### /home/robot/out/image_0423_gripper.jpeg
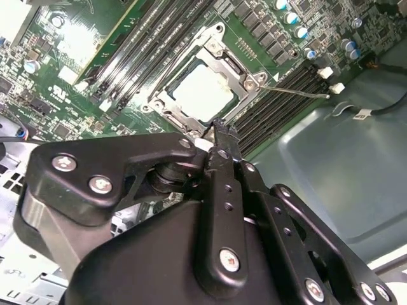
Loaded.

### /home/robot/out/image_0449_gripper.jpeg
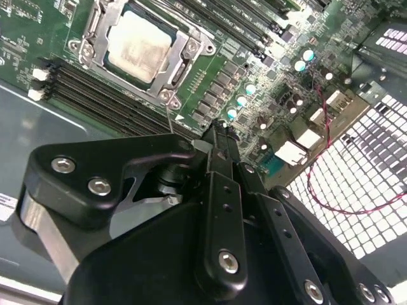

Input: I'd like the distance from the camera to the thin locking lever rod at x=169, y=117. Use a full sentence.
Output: The thin locking lever rod at x=169, y=117 has a depth from the camera of 22.9 cm.
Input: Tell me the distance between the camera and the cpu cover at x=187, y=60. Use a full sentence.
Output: The distance from the camera to the cpu cover at x=187, y=60 is 20.0 cm.
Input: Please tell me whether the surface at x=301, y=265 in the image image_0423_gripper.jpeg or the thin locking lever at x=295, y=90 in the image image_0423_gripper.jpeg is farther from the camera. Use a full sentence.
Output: Of the surface at x=301, y=265 in the image image_0423_gripper.jpeg and the thin locking lever at x=295, y=90 in the image image_0423_gripper.jpeg, the one farther from the camera is the thin locking lever at x=295, y=90 in the image image_0423_gripper.jpeg.
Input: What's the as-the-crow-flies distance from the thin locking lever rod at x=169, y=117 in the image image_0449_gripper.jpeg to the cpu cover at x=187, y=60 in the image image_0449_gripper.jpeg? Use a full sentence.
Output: The 3D distance between the thin locking lever rod at x=169, y=117 in the image image_0449_gripper.jpeg and the cpu cover at x=187, y=60 in the image image_0449_gripper.jpeg comes to 5.4 cm.
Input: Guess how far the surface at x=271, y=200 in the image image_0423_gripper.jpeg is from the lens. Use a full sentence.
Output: The surface at x=271, y=200 in the image image_0423_gripper.jpeg sits 9.9 cm from the camera.
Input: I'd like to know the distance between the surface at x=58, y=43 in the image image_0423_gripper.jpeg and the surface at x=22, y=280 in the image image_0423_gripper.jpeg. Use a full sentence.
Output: The real-world distance between the surface at x=58, y=43 in the image image_0423_gripper.jpeg and the surface at x=22, y=280 in the image image_0423_gripper.jpeg is approximately 21.7 cm.
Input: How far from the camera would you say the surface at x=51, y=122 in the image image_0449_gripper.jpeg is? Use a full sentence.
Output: Measured from the camera, the surface at x=51, y=122 in the image image_0449_gripper.jpeg is 22.0 cm away.
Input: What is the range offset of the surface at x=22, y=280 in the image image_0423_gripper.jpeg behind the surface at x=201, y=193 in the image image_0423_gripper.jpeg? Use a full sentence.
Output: The distance from the camera to the surface at x=22, y=280 in the image image_0423_gripper.jpeg exceeds that to the surface at x=201, y=193 in the image image_0423_gripper.jpeg by 13.9 cm.
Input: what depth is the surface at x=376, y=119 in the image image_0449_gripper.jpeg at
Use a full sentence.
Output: In camera coordinates, the surface at x=376, y=119 in the image image_0449_gripper.jpeg has a depth of 17.1 cm.
